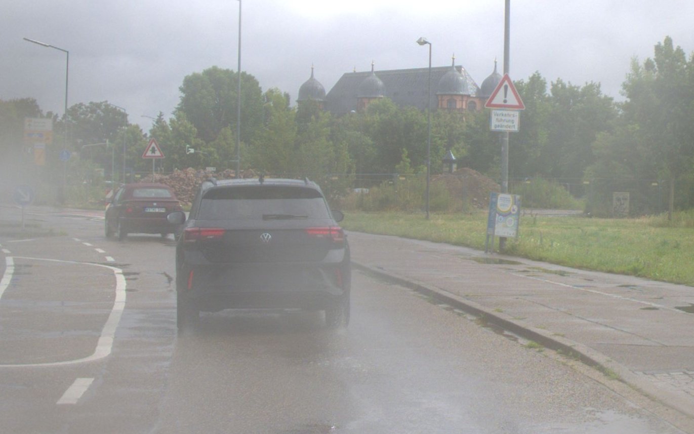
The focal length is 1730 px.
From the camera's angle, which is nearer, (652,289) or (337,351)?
(337,351)

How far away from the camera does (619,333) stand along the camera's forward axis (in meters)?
15.8

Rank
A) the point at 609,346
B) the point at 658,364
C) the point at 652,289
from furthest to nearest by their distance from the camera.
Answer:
the point at 652,289 → the point at 609,346 → the point at 658,364

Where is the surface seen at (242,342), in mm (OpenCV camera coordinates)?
(-992, 1181, 16505)

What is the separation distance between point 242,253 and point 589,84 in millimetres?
19968

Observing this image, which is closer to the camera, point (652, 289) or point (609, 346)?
point (609, 346)

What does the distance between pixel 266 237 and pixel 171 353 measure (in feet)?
4.67

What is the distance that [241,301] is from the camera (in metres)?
16.7

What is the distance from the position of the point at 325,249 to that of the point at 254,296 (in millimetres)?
832

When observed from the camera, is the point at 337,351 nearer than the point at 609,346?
No

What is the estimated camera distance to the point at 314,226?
1673 centimetres

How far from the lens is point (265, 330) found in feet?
54.8

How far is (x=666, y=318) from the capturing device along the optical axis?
58.1ft

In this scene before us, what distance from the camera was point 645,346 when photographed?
1482 centimetres

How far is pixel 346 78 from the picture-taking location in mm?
35911

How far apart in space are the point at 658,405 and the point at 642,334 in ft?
13.4

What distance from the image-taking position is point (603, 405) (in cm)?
1203

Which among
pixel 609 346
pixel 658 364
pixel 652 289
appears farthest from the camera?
pixel 652 289

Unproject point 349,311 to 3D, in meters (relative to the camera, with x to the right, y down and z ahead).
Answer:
(0.02, 0.90, 16.73)

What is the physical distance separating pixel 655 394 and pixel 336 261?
5020 mm

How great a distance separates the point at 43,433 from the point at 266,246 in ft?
20.3

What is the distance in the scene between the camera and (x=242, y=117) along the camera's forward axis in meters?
16.6

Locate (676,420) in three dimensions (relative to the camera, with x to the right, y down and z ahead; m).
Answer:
(2.11, 1.29, 11.08)
